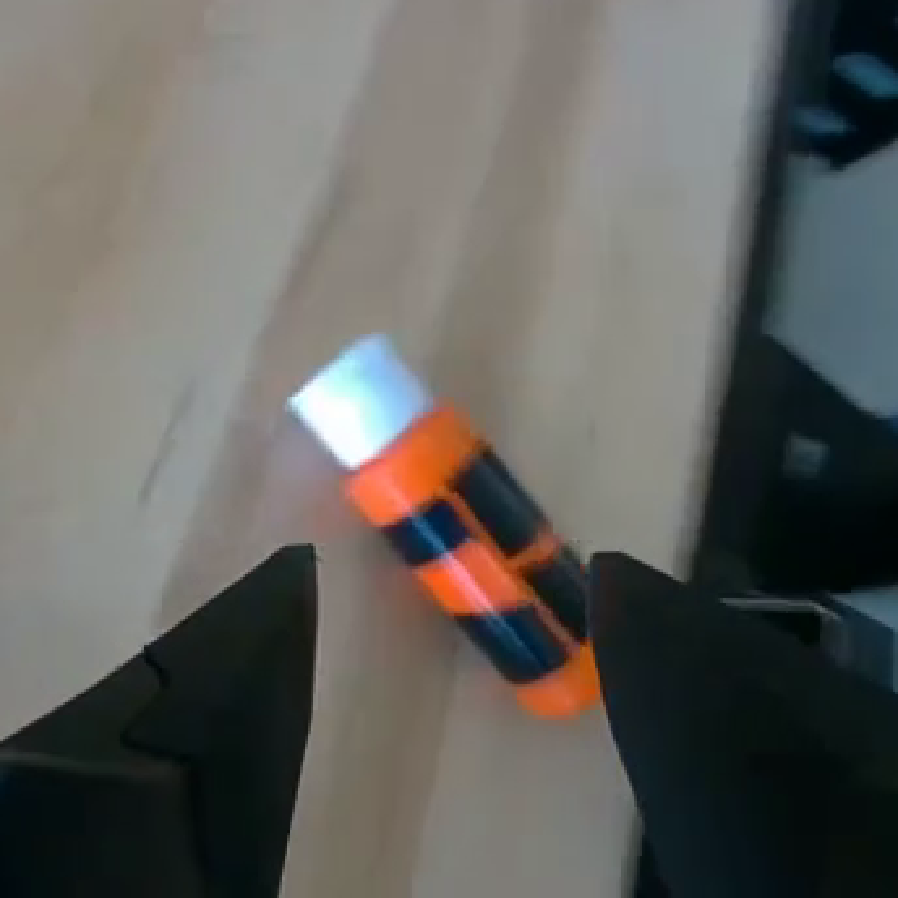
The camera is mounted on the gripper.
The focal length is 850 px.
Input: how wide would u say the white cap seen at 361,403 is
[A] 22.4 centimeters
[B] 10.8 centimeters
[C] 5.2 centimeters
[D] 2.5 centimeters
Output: [D]
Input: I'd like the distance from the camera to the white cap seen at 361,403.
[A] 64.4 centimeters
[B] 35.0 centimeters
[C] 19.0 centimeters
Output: [C]
